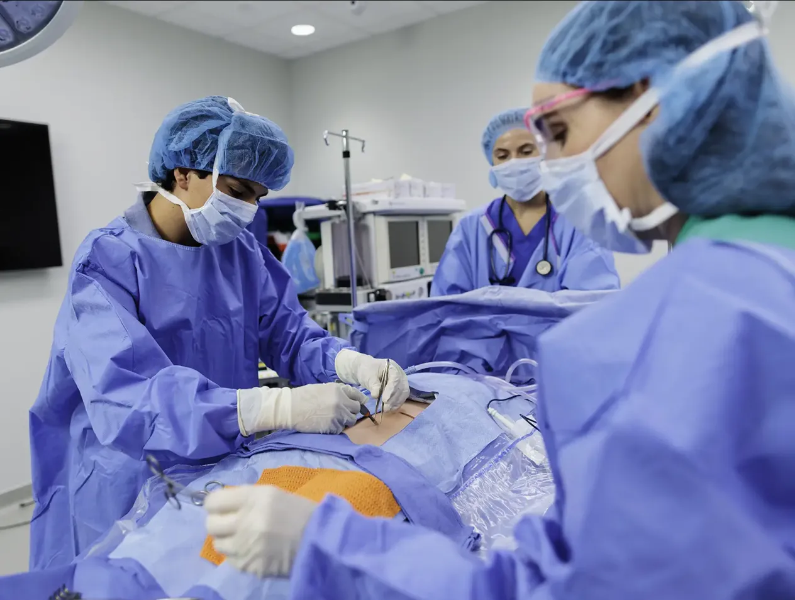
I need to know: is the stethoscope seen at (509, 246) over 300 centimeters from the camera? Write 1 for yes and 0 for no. 0
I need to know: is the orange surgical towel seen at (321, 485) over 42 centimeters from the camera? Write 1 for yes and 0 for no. 1
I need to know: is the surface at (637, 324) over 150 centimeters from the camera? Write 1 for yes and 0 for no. 0
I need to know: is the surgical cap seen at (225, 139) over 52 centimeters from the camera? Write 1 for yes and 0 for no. 1
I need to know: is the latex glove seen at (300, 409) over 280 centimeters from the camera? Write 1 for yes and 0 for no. 0
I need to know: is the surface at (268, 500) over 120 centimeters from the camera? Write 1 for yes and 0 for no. 0
